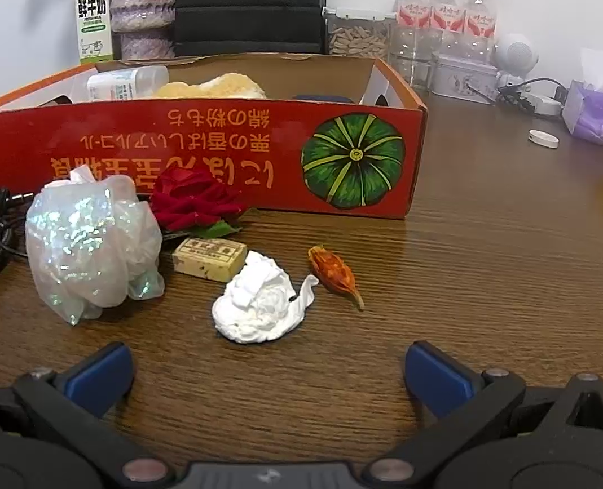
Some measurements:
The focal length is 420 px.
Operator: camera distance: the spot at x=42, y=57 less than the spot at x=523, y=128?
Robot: no
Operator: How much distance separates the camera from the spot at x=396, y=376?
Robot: about 15.6 centimeters
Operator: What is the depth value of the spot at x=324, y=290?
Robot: about 19.8 centimeters
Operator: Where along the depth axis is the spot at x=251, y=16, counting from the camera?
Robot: about 62.3 centimeters
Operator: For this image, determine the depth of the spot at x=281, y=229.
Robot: about 24.4 centimeters
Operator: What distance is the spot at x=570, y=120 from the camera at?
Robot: about 53.0 centimeters
